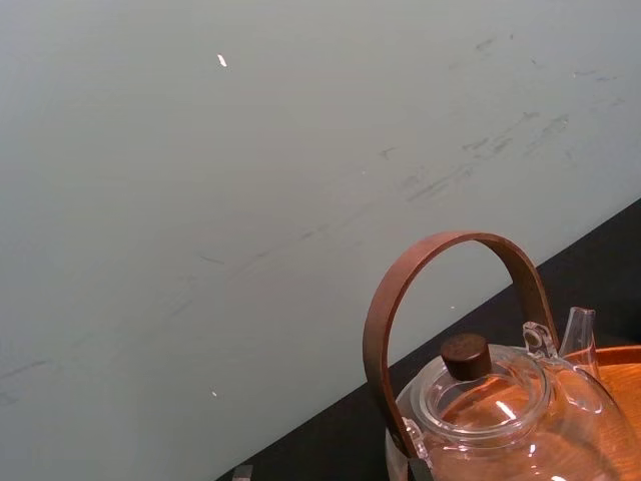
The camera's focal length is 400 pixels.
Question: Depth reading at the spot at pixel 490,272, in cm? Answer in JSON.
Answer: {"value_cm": 47.4}

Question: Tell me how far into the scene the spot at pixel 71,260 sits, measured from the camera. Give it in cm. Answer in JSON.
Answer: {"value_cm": 36.9}

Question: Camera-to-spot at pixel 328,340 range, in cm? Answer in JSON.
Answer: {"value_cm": 44.5}

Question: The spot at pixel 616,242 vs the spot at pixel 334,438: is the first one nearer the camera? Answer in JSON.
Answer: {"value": false}

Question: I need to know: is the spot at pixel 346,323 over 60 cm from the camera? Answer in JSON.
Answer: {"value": false}

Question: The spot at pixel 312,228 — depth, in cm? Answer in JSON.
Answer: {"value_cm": 41.6}

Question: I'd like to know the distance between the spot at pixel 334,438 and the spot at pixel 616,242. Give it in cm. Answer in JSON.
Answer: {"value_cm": 39.6}

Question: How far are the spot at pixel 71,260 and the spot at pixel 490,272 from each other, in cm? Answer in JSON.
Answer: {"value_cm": 44.8}

